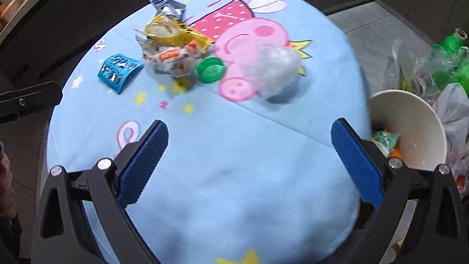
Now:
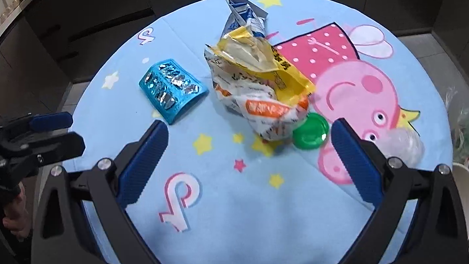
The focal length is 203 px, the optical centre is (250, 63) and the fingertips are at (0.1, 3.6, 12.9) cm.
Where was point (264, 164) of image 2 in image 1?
[180, 99]
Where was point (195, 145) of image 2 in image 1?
[135, 101]
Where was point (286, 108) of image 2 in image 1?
[180, 49]
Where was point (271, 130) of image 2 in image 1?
[176, 68]
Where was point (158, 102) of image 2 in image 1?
[110, 81]
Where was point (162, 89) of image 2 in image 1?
[112, 72]
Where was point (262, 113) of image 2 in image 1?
[167, 57]
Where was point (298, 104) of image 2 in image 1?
[188, 45]
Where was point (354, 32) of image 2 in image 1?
[253, 0]
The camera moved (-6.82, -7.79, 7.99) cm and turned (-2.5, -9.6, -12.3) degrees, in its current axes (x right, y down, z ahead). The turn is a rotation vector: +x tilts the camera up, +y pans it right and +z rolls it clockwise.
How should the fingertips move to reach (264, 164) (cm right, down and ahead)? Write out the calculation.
Same point in image 1: (180, 99)
Lens distortion: too large to triangulate
Depth: about 17.8 cm
Right of the camera: about 1.3 cm
Down from the camera: about 9.7 cm
Offset = (right, down, depth) - fingertips = (1.3, 9.7, 17.8) - (0.1, 3.6, 12.9) = (1.2, 6.1, 4.9) cm
Would closing now pinch that exact spot? no
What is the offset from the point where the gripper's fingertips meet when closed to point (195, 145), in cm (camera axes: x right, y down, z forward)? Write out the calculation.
Same point in image 1: (135, 101)
Lens distortion: too large to triangulate
Depth: about 20.1 cm
Right of the camera: about -6.0 cm
Down from the camera: about 8.9 cm
Offset = (right, down, depth) - fingertips = (-6.0, 8.9, 20.1) - (0.1, 3.6, 12.9) = (-6.1, 5.3, 7.2) cm
Would closing now pinch that exact spot? no
